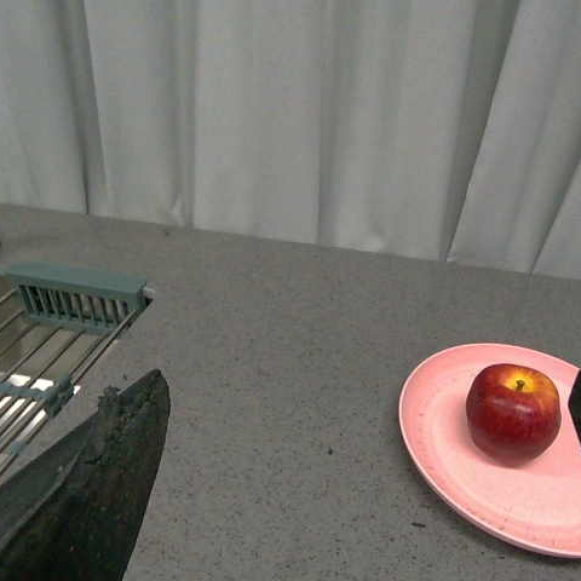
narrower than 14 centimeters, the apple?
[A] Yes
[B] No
A
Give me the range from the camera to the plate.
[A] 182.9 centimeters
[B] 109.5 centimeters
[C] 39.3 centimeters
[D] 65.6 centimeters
C
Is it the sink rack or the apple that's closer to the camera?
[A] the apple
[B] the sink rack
A
